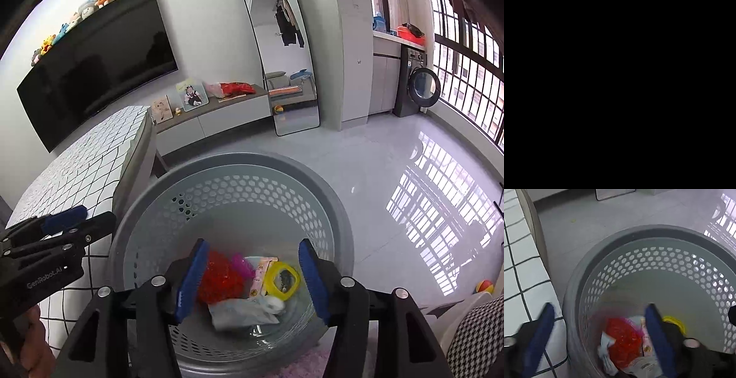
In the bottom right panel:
Estimate the camera's range to the white packet @ 645,367.
12.8in.

Which is farther out, the point at 731,215 or the round grey perforated basket @ 663,242?
The point at 731,215.

Need to know the nearer one: the point at 582,232 or the point at 570,367.
The point at 570,367.

How do the point at 548,363 and the point at 730,268 compare, which is closer to the camera?
The point at 548,363.

I want to know how far the point at 701,337 is from the camera.
12.3in.

I'd like to know the distance between the white packet @ 645,367 and the round grey perforated basket @ 663,242.
9.0in.

i need the depth for the point at 585,353
6.3in.

